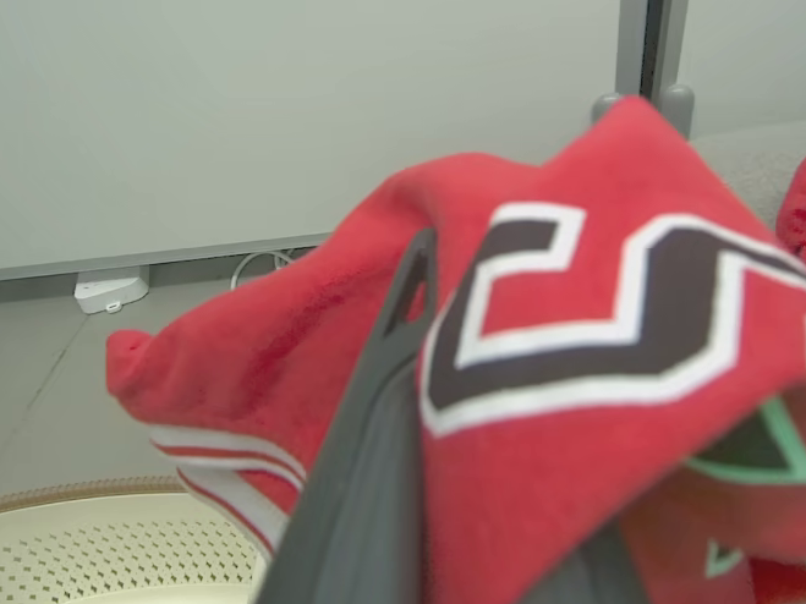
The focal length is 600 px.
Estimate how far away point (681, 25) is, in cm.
65.0
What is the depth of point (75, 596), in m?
0.514
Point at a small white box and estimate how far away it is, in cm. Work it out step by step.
Pixel: (111, 287)
Opposite edges: (75, 294), (148, 287)
Apparent size = √((148 - 75)² + (294 - 287)²) = 73 px
Actual size ≈ 9.8 cm
Depth = focal length · actual size / apparent size = 600 · 9.8 / 73 = 80.5 cm
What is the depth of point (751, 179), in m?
0.366
